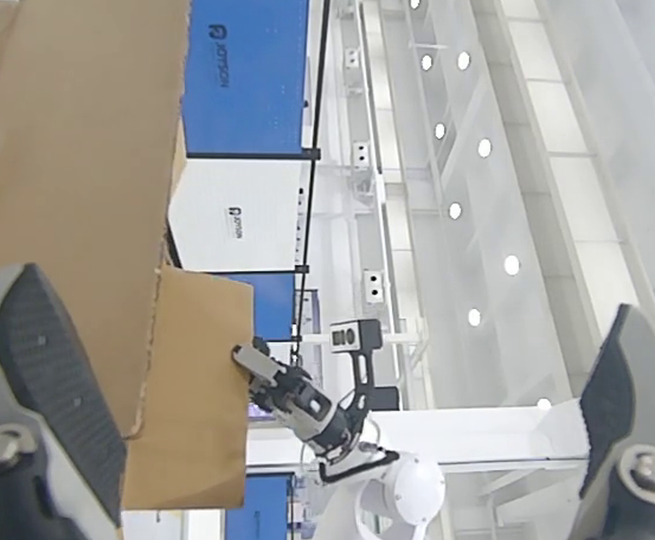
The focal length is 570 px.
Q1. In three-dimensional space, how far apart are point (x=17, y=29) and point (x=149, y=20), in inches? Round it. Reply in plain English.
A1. The vector from point (x=17, y=29) to point (x=149, y=20) has a length of 3 in.

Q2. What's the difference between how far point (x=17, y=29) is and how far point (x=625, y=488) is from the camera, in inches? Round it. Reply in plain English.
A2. The difference in camera distance, point (x=17, y=29) minus point (x=625, y=488), is 7 in.

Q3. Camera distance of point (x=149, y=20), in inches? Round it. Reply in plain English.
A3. From where the picture was taken, point (x=149, y=20) is about 9 in away.

